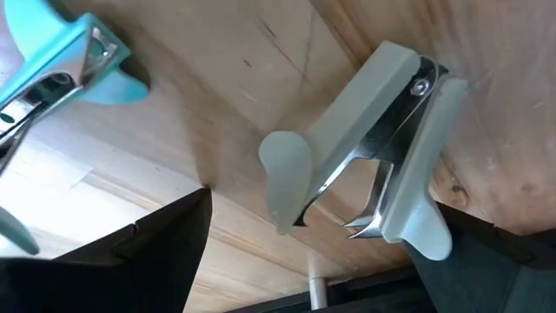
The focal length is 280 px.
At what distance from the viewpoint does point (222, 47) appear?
2.67 inches

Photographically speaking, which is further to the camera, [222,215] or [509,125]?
[222,215]

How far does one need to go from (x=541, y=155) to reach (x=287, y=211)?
0.10 metres

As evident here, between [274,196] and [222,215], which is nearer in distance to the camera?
[274,196]

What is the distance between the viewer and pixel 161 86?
7.5 centimetres

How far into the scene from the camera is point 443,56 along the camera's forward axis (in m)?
0.07

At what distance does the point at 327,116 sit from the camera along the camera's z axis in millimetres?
69

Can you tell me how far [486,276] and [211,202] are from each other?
3.45 inches

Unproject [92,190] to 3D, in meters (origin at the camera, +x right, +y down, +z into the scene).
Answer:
(-0.073, 0.012, 0.108)

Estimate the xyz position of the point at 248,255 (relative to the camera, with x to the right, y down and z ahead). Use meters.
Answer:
(-0.018, 0.054, 0.159)

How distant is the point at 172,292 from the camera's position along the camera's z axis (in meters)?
0.08

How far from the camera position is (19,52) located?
2.59 inches

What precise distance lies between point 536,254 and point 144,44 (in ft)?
0.33

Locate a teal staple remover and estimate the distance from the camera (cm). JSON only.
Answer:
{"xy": [52, 64], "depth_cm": 6.4}

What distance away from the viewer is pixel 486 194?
121mm

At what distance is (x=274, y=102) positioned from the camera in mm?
81

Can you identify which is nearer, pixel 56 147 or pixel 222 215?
pixel 56 147

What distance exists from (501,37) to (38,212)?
173 mm

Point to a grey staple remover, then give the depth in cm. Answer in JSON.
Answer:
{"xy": [373, 149], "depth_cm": 7.3}
